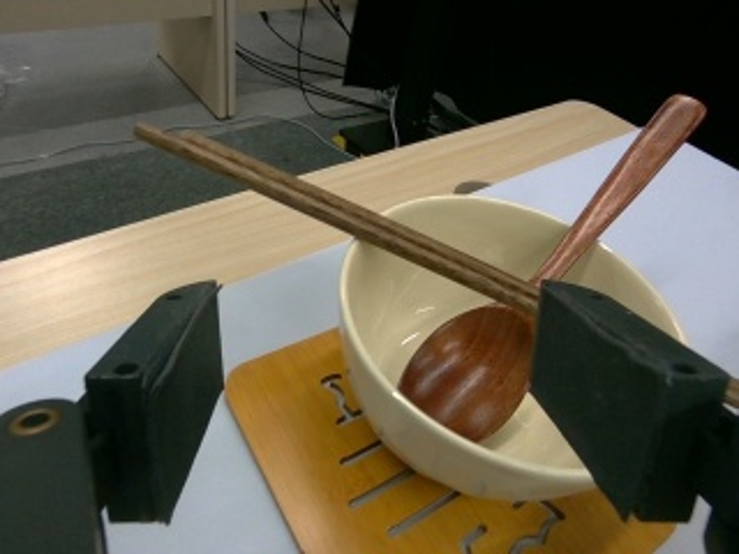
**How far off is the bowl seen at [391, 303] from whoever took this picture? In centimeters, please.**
About 21.6 cm.

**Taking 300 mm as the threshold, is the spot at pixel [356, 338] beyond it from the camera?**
Nope

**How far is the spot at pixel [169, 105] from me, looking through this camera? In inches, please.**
Depth: 64.4 in.

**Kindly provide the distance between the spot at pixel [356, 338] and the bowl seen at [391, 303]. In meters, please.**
Just about 0.066 m.

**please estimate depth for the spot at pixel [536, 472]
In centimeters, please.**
Close to 13.3 cm.

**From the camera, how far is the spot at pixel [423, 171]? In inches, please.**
15.5 in, roughly.

